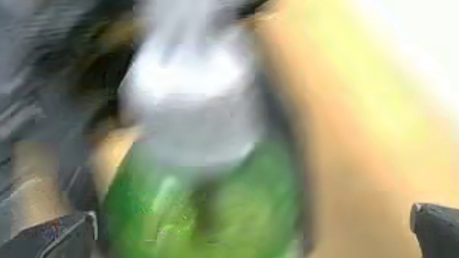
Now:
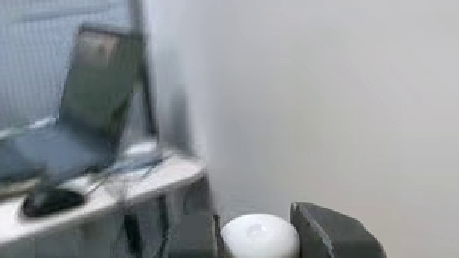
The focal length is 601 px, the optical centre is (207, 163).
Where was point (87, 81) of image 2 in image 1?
out of view
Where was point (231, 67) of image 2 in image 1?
out of view
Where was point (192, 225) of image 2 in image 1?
on the gripper
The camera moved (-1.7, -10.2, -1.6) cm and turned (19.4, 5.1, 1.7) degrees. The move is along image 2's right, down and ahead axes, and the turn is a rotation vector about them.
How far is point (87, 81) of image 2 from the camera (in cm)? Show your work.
In image 1: out of view, so can't triangulate
Depth ≈ 101.1 cm
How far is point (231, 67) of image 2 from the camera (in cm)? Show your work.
In image 1: out of view, so can't triangulate
Depth ≈ 83.4 cm
